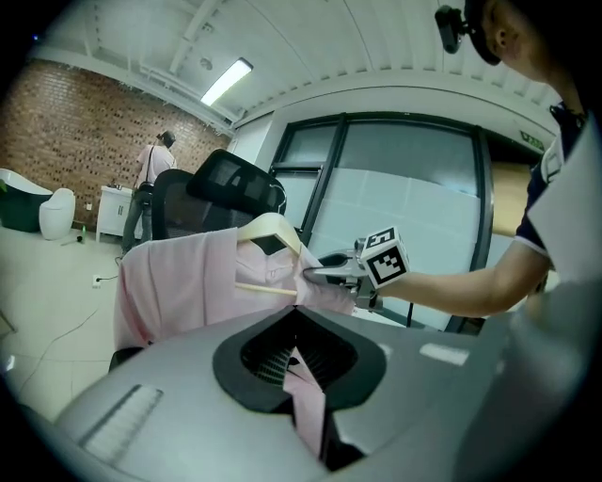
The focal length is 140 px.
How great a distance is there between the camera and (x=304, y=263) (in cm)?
28.7

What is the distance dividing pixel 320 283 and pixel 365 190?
4.422 feet

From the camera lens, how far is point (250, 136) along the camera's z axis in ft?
6.883

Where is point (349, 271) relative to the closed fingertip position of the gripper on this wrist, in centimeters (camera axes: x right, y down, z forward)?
(8.2, 0.4, 12.7)

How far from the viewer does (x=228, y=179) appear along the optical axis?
40.0cm

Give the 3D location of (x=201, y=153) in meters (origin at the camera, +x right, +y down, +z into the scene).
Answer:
(-1.868, -1.657, 2.205)

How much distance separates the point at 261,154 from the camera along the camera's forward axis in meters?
1.834

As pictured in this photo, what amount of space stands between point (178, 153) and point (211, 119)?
0.918 m

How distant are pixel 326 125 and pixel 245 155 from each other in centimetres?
135.9

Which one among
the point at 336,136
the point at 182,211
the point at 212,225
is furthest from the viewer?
the point at 336,136

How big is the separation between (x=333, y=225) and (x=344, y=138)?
3.833 ft

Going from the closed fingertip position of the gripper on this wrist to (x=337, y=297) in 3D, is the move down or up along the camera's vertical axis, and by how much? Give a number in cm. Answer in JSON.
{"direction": "down", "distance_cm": 7.4}

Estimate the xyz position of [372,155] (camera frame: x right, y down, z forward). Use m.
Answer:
(0.835, -0.930, 1.345)

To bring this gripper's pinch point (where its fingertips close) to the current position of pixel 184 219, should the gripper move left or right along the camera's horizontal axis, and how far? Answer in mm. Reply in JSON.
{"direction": "left", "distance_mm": 335}

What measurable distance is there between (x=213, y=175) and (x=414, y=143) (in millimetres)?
1862

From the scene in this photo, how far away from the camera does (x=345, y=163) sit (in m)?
1.514

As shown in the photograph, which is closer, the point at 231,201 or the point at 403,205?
the point at 231,201

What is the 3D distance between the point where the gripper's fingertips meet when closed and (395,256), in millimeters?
158

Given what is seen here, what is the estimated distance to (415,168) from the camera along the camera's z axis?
108.7 centimetres

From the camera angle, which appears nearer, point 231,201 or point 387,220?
point 231,201

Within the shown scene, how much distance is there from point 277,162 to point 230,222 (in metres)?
1.964

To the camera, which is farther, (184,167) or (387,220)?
(184,167)

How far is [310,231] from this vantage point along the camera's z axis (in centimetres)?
159.4

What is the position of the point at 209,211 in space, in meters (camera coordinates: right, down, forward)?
(-0.278, -0.087, 0.400)

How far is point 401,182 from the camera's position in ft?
3.688

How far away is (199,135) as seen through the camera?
2027 mm

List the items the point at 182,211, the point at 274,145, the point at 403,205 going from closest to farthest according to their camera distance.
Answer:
the point at 182,211, the point at 403,205, the point at 274,145
